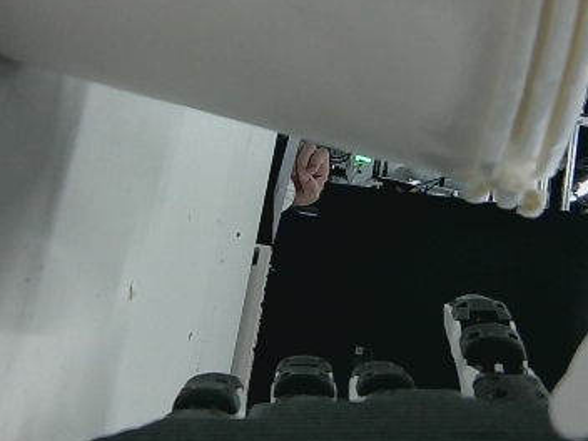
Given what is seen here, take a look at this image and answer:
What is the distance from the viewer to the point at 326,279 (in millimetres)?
849

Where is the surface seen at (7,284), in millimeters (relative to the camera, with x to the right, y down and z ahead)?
(-70, 16, 192)

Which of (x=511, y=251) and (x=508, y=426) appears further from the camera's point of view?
(x=511, y=251)

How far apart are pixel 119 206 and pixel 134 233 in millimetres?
24

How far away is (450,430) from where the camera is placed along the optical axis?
100 mm

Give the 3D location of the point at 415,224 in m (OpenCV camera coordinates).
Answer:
(0.132, 0.004, 0.843)

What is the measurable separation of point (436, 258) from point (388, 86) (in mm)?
709

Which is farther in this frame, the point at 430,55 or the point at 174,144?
the point at 174,144

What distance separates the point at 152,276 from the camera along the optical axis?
0.317m

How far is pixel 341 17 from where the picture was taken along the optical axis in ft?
0.429

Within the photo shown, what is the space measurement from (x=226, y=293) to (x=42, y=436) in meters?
0.270

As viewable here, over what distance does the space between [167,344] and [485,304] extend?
0.205 metres

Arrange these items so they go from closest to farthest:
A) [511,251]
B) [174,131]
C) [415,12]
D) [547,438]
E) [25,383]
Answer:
[547,438] → [415,12] → [25,383] → [174,131] → [511,251]

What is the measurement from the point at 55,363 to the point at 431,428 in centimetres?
15.9

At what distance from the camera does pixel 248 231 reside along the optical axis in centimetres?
54.2

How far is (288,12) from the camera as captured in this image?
5.25 inches

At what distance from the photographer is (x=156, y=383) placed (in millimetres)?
355

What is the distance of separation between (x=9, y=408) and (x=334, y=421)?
0.131m

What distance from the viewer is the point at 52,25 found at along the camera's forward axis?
5.92 inches

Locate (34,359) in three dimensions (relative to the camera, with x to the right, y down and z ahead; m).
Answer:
(-0.071, 0.038, 0.217)

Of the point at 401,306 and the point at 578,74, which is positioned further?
the point at 401,306

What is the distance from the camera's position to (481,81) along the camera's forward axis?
0.419 feet

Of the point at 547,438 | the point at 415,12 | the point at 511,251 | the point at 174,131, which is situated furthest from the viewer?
the point at 511,251
